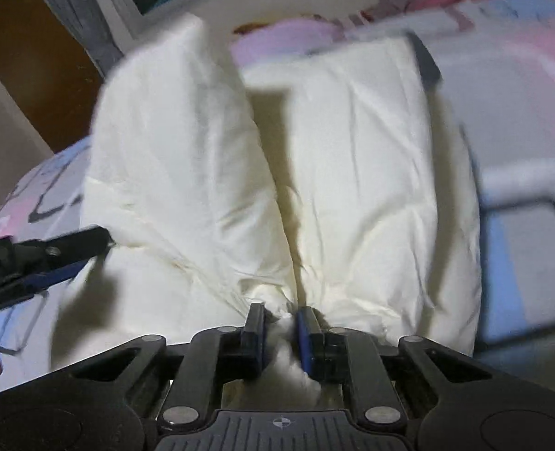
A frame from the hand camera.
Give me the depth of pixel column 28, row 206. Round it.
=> Estimated at 0.73 m.
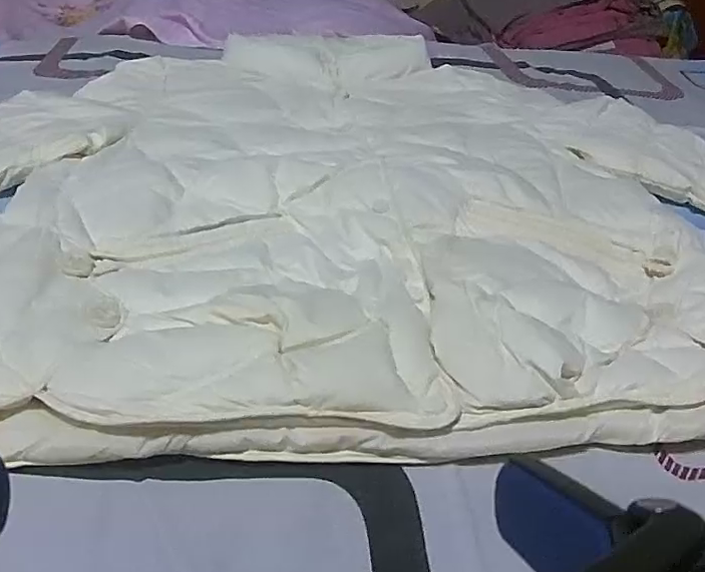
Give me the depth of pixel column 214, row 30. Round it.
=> Estimated at 1.00 m.
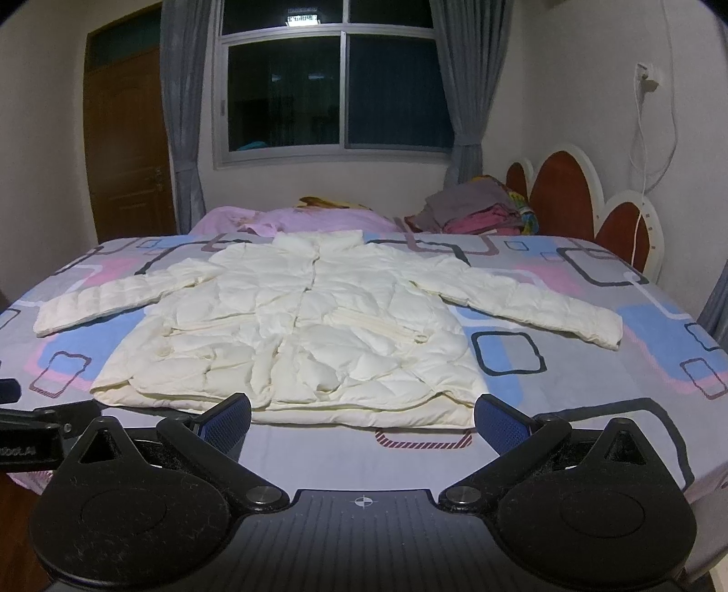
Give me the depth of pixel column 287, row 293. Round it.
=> Estimated at 0.58 m.
